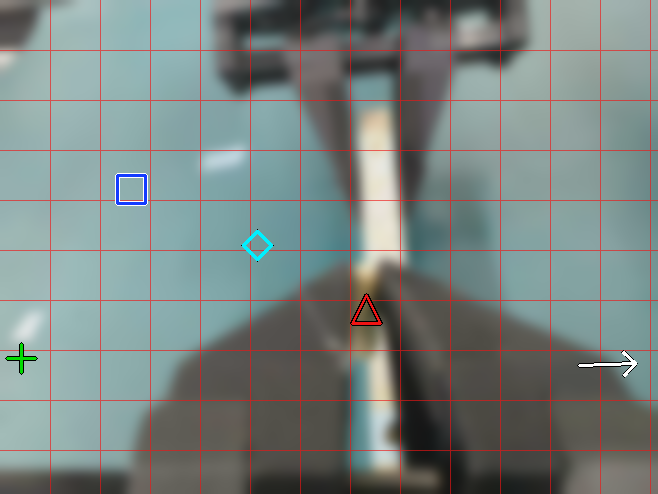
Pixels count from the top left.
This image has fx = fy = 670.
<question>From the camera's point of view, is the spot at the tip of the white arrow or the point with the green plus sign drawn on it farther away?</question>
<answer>point with the green plus sign drawn on it</answer>
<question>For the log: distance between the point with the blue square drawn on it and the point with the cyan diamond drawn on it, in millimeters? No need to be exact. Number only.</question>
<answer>117</answer>
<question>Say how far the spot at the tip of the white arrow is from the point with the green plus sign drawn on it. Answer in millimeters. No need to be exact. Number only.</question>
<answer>269</answer>
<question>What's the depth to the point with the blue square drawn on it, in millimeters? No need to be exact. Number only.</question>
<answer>421</answer>
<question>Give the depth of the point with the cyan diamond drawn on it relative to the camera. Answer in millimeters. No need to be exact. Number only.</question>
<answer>352</answer>
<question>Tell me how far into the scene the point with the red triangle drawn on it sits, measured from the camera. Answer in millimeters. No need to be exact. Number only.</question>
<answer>156</answer>
